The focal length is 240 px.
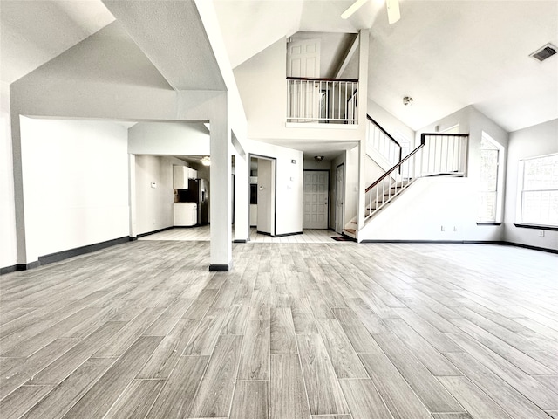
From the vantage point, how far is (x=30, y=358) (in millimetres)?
1517

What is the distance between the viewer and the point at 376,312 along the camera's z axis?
2.20 metres

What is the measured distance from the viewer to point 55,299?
242cm

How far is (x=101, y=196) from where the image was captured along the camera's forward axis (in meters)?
4.89

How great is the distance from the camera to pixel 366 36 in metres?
5.70

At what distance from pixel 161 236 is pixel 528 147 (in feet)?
30.5

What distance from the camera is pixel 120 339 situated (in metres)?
1.74

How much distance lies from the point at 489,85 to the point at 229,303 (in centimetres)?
670

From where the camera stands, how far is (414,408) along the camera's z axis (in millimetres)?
1167

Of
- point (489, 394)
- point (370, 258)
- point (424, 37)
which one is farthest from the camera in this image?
point (424, 37)

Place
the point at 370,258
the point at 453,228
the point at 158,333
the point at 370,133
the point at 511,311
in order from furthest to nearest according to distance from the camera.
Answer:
the point at 370,133 > the point at 453,228 > the point at 370,258 > the point at 511,311 > the point at 158,333

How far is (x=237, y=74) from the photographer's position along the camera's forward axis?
216 inches

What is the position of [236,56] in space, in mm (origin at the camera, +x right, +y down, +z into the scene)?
(-866, -3135, 4902)

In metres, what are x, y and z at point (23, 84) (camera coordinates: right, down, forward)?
(-3.45, -1.69, 3.24)

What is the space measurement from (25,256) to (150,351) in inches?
128

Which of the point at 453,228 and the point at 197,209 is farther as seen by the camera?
the point at 197,209

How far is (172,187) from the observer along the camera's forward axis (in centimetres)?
816

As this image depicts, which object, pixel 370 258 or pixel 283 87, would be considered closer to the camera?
pixel 370 258

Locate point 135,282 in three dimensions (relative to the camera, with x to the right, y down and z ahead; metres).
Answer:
(-1.77, 0.90, 2.96)

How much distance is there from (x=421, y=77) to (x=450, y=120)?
152cm

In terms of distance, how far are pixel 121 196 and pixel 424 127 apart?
29.2ft

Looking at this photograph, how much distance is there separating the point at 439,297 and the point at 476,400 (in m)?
1.54

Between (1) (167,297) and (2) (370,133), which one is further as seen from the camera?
(2) (370,133)
